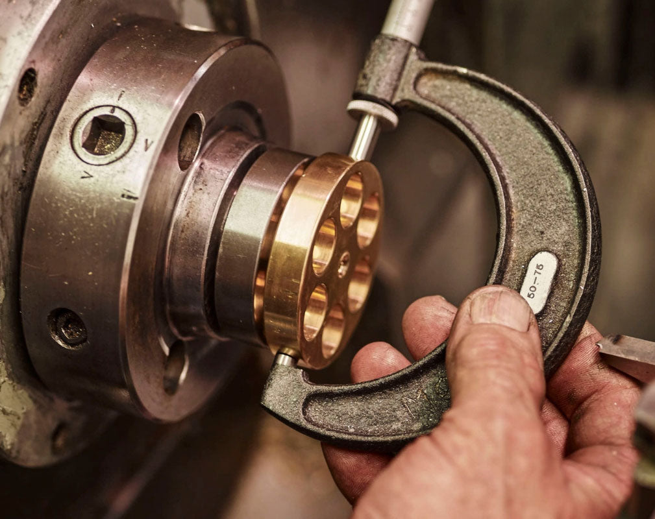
How far back from the lens is the polished metal part located at column 187, row 226?
(a) 28.2 centimetres
(b) 20.0 centimetres
Answer: (a) 28.2 centimetres
In this picture, how far from the camera is the brass workpiece located at column 322, row 257?
(a) 99.3 centimetres
(b) 29.8 centimetres
(c) 54.4 centimetres
Answer: (b) 29.8 centimetres
In this photo, does the spot at column 614, row 442 lie less than 60 centimetres from the point the shot was taken from?
(a) Yes
(b) No
Answer: (a) Yes
Work out how far the spot at column 470, row 99 is from the camera's viewpoint.
(a) 43.7 centimetres
(b) 31.1 centimetres
(c) 22.2 centimetres
Answer: (b) 31.1 centimetres
What depth does the camera see the spot at column 103, row 163 at?
(a) 12.3 centimetres
(b) 25.8 centimetres
Answer: (b) 25.8 centimetres
For this image, determine the depth of the spot at column 217, row 248.
(a) 28.7 centimetres
(b) 42.6 centimetres
Answer: (a) 28.7 centimetres
The spot at column 103, row 163 from the polished metal part located at column 187, row 226, distance?
(a) 2.4 centimetres
(b) 3.5 centimetres
(c) 5.1 centimetres
(d) 7.6 centimetres
Answer: (b) 3.5 centimetres
Estimate, in the real 3D scene, the distance from the brass workpiece located at column 322, row 257 to the spot at column 217, row 248.
(a) 0.8 centimetres
(b) 1.7 centimetres
(c) 3.3 centimetres
(d) 6.7 centimetres
Answer: (c) 3.3 centimetres
